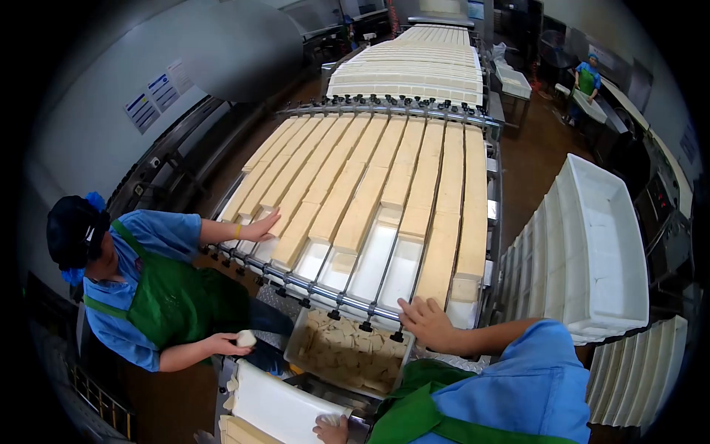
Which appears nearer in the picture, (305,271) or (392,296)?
(392,296)

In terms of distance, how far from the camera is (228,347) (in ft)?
1.73

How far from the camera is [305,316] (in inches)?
50.02

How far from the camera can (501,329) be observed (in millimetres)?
368

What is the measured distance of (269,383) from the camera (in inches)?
22.81

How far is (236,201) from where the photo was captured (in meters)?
0.89

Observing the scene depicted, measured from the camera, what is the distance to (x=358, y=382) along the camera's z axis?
1042 millimetres

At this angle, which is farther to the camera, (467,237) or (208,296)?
(208,296)

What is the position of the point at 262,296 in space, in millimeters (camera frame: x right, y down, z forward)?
(-809, 522, 1658)

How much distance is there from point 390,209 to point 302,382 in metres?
1.17

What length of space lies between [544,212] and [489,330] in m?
0.79

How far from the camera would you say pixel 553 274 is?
2.035ft

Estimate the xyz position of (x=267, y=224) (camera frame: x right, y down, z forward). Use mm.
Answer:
(-340, -23, 761)

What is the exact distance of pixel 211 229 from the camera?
774 millimetres

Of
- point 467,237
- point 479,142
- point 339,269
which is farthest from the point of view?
point 479,142

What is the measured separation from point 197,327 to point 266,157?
2.675 feet

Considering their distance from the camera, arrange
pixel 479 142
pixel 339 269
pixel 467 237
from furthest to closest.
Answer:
pixel 479 142
pixel 339 269
pixel 467 237

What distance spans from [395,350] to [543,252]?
0.93m

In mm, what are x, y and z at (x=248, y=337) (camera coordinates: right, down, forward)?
(-346, 322, 573)

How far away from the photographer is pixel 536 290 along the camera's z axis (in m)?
0.74

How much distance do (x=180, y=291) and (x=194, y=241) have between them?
19.6cm

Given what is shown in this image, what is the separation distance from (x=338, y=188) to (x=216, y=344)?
667mm
